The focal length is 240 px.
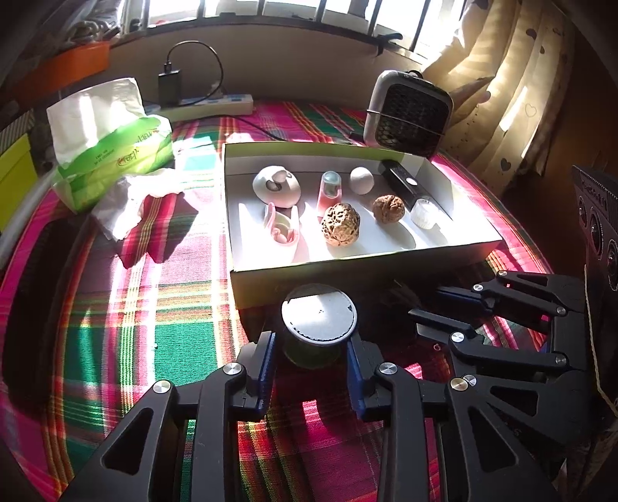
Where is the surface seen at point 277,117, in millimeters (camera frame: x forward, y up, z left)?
(355, 251, 55)

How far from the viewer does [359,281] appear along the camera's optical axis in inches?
5.49

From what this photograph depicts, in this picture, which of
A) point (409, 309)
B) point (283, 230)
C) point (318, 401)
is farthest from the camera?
point (283, 230)

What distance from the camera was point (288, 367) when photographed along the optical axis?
11.7 centimetres

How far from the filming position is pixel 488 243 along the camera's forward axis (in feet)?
0.552

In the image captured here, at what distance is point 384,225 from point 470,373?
0.486 feet

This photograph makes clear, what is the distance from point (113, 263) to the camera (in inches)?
5.18

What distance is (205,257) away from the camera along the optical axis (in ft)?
0.492

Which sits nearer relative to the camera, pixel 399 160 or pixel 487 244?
pixel 487 244

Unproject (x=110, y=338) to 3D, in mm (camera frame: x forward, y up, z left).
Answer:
(101, -45, 119)

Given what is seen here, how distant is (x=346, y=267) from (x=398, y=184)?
15.7 centimetres

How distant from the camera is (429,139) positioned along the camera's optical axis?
0.909 ft

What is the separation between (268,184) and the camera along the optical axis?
17.8 centimetres

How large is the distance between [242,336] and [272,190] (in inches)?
4.39

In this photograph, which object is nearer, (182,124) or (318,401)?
(318,401)

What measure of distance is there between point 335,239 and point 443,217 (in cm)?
16.0

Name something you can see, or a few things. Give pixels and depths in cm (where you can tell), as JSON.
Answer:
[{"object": "white lid", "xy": [319, 316], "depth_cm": 10.6}, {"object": "green tissue pack", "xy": [111, 154]}, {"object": "white cardboard box", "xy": [347, 266], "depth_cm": 12.3}, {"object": "small heater", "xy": [410, 112], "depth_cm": 25.4}]

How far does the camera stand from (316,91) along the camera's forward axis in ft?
1.591
